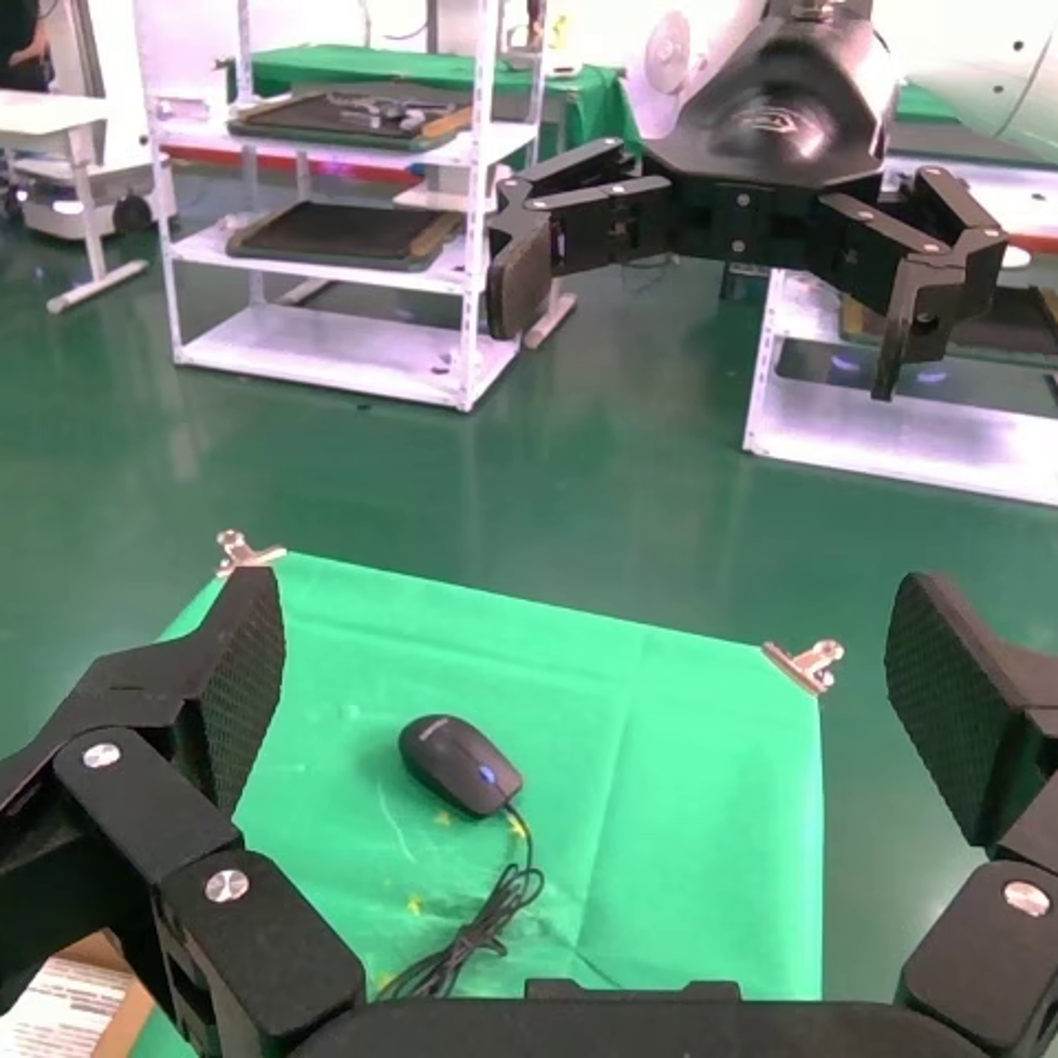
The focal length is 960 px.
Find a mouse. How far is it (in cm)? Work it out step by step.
Pixel: (457, 761)
Edges: (414, 721), (502, 808)
Span in the image = sqrt((502 - 414)**2 + (808 - 721)**2) = 124 px
Actual span ~ 9.2 cm
Depth = focal length * actual span / span in the image = 960 * 9.2 / 124 = 71.2 cm
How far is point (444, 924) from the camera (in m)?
0.628
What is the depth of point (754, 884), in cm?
66.8
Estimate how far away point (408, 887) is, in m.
0.649
